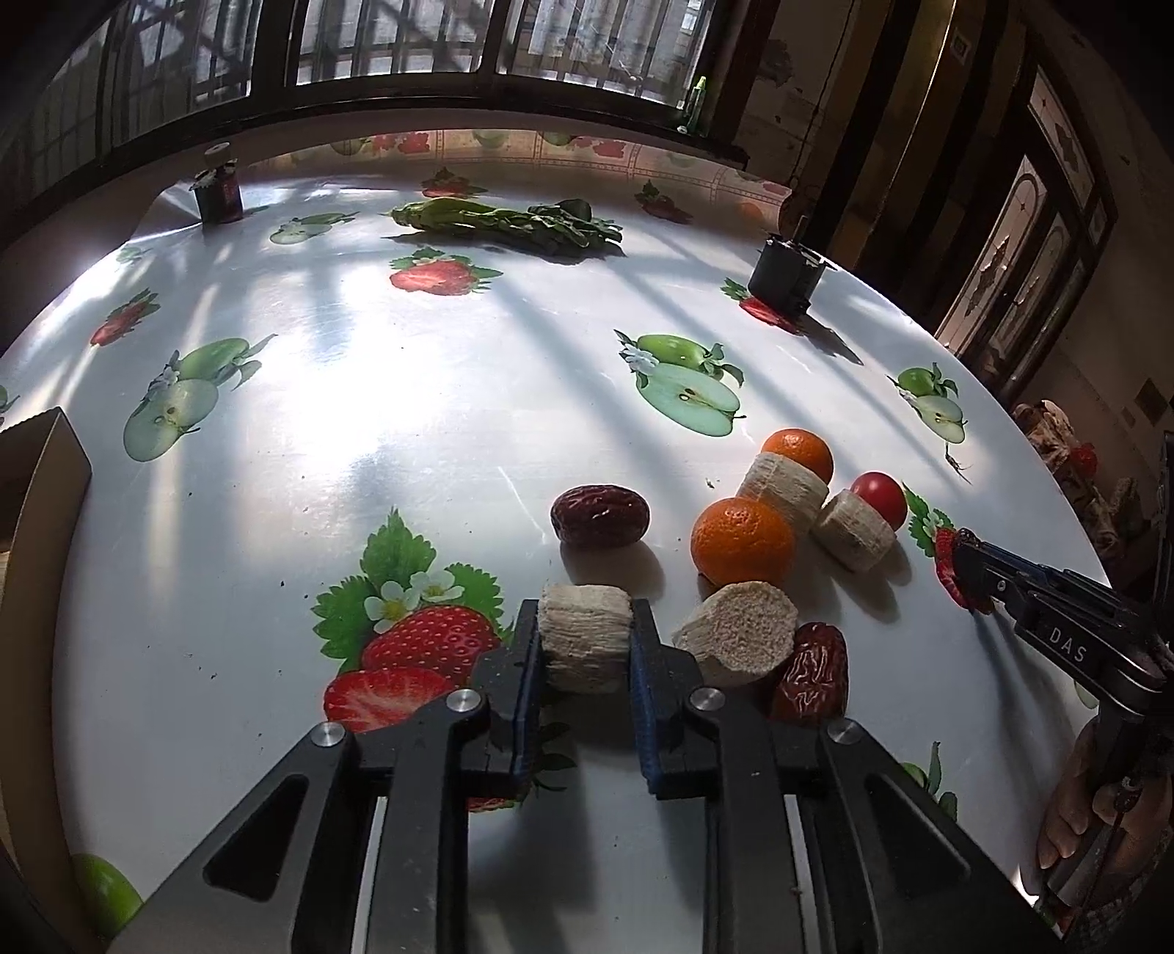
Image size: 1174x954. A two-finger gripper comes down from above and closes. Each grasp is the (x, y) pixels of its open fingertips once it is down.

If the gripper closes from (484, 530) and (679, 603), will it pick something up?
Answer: No

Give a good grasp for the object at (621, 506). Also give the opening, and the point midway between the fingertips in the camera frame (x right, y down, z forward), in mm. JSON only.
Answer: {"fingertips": [[496, 532], [683, 532]], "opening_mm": 66, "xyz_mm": [3, 13, 151]}

